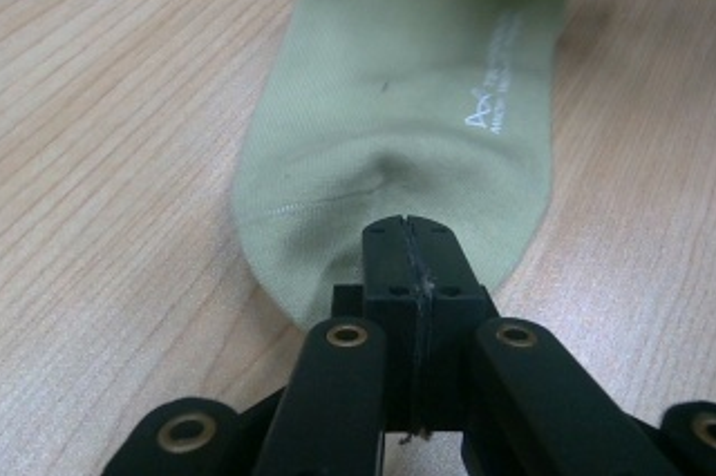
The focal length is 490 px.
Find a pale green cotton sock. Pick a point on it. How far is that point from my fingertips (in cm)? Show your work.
Where the fingertips would meet: at (399, 276), depth ≈ 11.4 cm
Pale green cotton sock: at (399, 128), depth ≈ 11.6 cm
Ahead = object depth − fingertip depth = 11.6 − 11.4 = 0.2 cm
Right of the fingertips ≈ 0.0 cm
Down from the fingertips ≈ -3.5 cm
Total distance = √(ahead² + right² + down²) = √(0.2² + 0.0² + (-3.5)²) = 3.5 cm
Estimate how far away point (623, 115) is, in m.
0.143
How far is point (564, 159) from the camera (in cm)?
13.3
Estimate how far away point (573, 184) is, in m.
0.130
